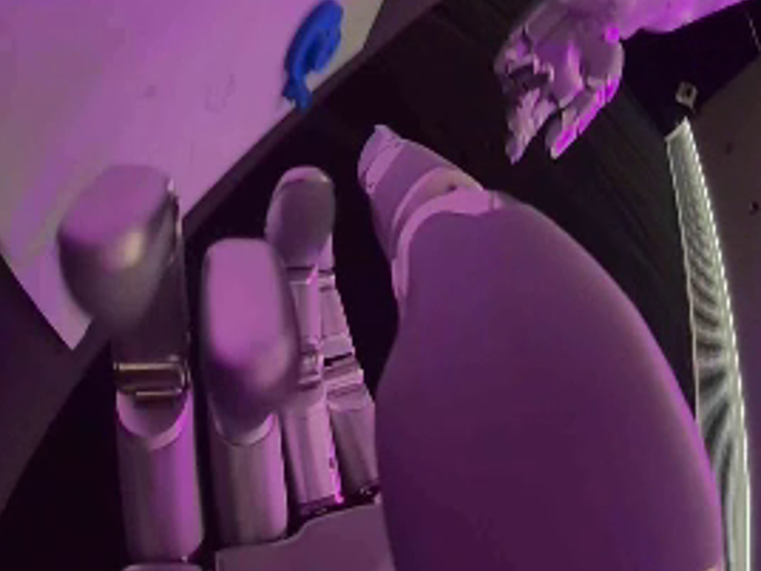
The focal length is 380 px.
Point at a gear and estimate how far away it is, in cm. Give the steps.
Pixel: (313, 49)
Edge pixels: (287, 101), (337, 0)
Size in pixels = √((337 − 287)² + (101 − 0)²) = 113 px
Physical size ≈ 8.2 cm
Depth = focal length × physical size / size in pixels = 380 × 8.2 / 113 = 27.6 cm
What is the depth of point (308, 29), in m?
0.264
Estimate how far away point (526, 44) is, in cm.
37.3
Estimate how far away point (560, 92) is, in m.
0.374
